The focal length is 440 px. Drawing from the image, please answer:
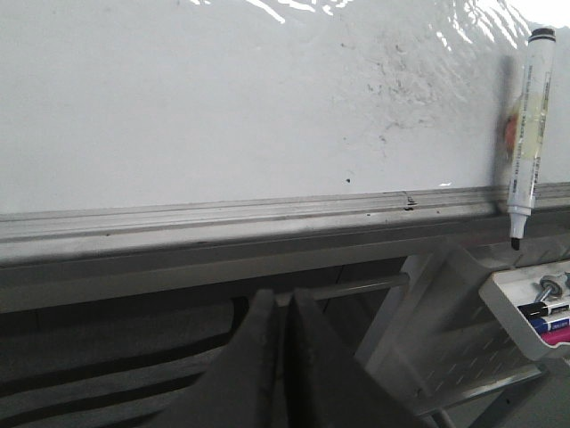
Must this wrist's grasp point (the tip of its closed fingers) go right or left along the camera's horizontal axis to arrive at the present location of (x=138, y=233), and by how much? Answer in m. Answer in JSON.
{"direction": "left", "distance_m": 0.063}

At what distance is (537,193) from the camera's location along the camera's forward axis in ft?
1.015

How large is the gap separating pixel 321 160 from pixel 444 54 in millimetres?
112

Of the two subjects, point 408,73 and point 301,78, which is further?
point 408,73

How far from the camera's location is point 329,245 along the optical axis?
23.9cm

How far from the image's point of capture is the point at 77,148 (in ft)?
0.600

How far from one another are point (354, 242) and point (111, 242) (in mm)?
127

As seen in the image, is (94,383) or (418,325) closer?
(94,383)

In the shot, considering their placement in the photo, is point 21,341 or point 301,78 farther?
point 21,341

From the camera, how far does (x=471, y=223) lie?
27.9 cm

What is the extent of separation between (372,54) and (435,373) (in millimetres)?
478

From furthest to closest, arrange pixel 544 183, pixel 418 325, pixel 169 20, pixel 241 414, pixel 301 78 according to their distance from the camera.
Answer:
pixel 418 325 > pixel 544 183 > pixel 301 78 > pixel 169 20 > pixel 241 414

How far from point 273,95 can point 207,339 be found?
18.8 cm

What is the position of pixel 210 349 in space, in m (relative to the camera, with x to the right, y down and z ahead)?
(-0.056, 0.114, 0.327)

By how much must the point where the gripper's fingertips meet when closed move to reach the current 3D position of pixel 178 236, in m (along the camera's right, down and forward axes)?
(-0.047, -0.015, 0.080)

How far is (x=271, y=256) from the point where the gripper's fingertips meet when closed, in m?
0.109

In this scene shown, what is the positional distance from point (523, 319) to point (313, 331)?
402 millimetres

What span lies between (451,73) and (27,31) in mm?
229

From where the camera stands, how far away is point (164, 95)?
7.82 inches

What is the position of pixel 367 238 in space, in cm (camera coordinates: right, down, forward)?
(4.6, 2.4, 24.8)

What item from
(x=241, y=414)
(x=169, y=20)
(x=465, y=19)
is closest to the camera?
(x=241, y=414)

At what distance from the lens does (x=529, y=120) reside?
0.277 meters

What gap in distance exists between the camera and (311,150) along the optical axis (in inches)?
9.10

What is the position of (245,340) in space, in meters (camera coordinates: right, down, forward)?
(-0.008, 0.028, 0.085)

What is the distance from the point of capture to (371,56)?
0.250 meters

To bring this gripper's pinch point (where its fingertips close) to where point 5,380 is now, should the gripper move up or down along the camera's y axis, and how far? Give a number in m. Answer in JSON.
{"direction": "down", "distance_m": 0.077}

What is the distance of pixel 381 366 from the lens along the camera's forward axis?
1.601 ft
